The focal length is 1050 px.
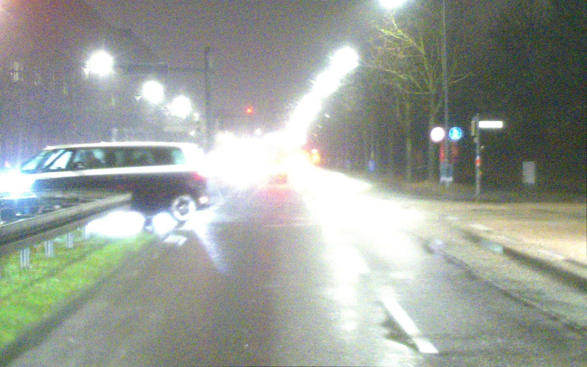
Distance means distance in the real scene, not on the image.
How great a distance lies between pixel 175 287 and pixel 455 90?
41.5 metres

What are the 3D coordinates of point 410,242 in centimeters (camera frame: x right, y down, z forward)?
(213, 112, 1877)

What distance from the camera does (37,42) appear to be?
60.1 m

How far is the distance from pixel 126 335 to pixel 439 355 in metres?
2.84

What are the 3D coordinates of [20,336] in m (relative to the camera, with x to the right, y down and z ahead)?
(-2.13, 1.23, 8.24)

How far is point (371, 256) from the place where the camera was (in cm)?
1679

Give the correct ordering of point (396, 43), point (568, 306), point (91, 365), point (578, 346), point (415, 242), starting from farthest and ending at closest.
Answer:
1. point (396, 43)
2. point (415, 242)
3. point (568, 306)
4. point (578, 346)
5. point (91, 365)

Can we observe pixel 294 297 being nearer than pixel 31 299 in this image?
No

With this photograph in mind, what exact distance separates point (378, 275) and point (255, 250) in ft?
12.5

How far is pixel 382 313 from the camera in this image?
35.4 feet

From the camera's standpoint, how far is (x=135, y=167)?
23.5m

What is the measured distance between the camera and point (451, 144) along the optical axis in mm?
52817

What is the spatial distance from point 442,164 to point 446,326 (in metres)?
43.4

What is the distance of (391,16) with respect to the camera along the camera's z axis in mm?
58271

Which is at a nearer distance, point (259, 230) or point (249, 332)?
point (249, 332)

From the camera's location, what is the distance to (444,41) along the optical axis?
57.7 metres

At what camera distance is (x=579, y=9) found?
2708 inches

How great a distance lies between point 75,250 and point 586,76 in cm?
5613

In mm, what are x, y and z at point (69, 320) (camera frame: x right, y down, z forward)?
(-2039, 1281, 9603)

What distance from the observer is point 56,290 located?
1076 cm

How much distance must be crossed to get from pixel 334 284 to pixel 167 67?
33460 millimetres

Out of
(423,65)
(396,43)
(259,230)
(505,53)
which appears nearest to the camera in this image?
(259,230)
